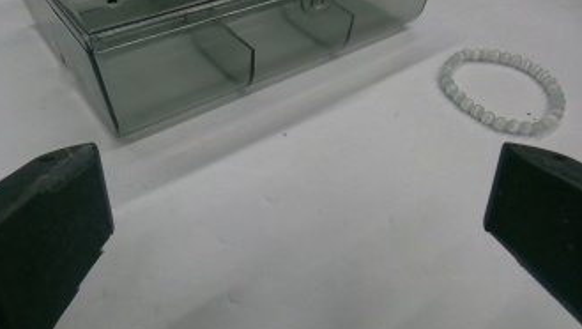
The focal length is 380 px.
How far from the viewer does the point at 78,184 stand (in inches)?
2.52

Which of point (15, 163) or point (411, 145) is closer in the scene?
point (15, 163)

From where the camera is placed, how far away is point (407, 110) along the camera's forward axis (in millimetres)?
182

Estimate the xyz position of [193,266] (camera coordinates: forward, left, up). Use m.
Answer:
(0.120, 0.031, -0.032)

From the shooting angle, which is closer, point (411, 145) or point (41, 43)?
point (411, 145)

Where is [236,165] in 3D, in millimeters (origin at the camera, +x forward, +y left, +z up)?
(150, 22, 0)

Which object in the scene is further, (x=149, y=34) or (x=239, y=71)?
(x=239, y=71)

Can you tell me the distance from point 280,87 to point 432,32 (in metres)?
0.110

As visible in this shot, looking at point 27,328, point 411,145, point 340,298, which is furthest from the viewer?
point 411,145

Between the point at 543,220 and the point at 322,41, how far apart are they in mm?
144

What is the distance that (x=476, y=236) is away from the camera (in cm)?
13.9

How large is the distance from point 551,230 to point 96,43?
0.416 ft

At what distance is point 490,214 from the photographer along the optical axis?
0.249ft

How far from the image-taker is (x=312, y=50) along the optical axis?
18.8cm

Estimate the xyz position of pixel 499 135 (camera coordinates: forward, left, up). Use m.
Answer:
(0.177, -0.095, 0.013)

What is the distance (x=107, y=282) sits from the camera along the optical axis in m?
0.113

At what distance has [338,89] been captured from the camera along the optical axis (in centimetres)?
18.8

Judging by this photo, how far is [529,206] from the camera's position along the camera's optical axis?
2.61 inches

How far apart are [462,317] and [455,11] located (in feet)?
0.682

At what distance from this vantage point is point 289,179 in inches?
5.82

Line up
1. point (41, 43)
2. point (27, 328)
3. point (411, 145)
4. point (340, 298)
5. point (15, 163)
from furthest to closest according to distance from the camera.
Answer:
point (41, 43), point (411, 145), point (15, 163), point (340, 298), point (27, 328)

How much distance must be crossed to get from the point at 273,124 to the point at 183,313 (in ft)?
0.288

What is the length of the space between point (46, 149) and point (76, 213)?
0.102 metres
